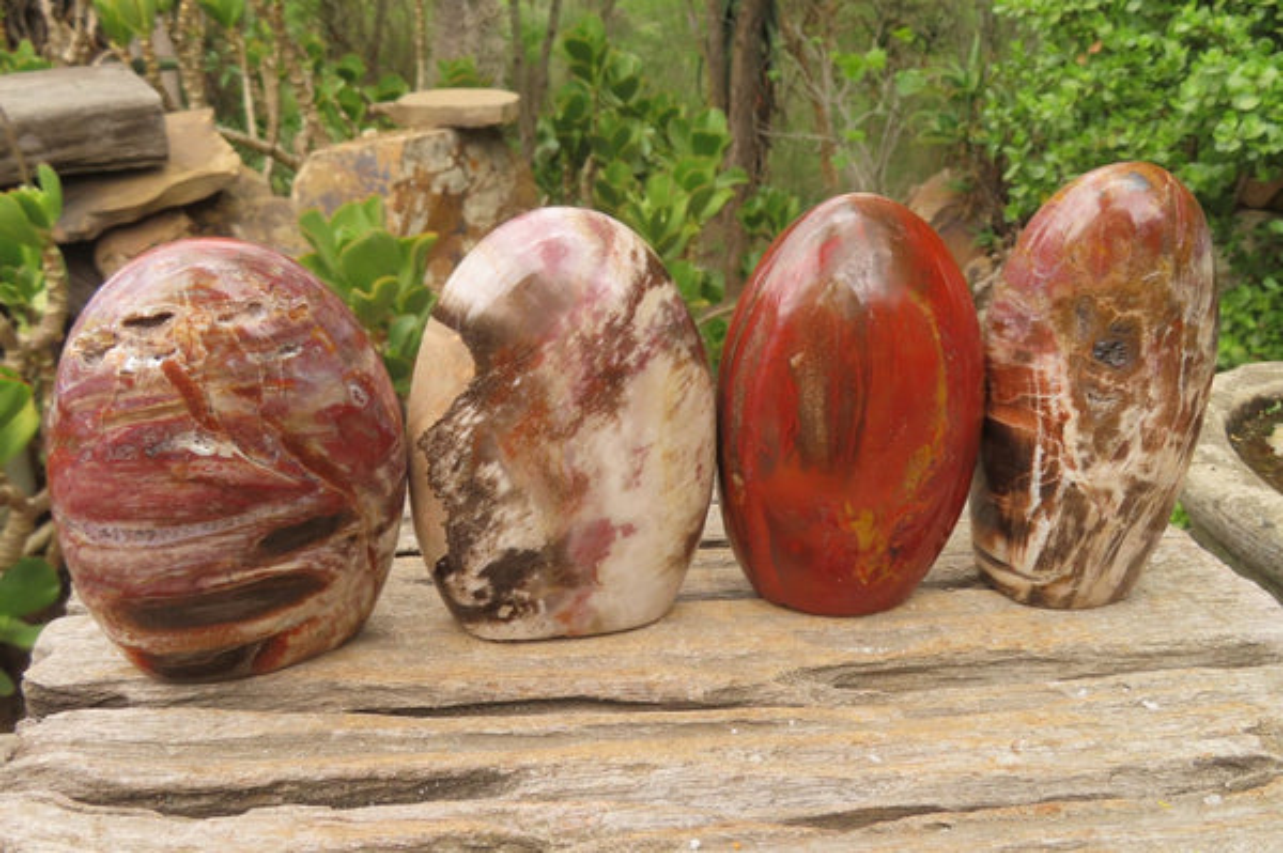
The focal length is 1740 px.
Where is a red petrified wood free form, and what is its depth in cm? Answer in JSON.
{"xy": [847, 409], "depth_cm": 50.1}
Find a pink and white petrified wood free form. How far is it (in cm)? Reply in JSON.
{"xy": [559, 430], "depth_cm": 50.0}
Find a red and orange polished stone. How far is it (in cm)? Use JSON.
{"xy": [1095, 385], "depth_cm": 51.3}
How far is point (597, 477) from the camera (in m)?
0.506
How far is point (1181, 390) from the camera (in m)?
0.517
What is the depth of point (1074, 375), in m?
0.513
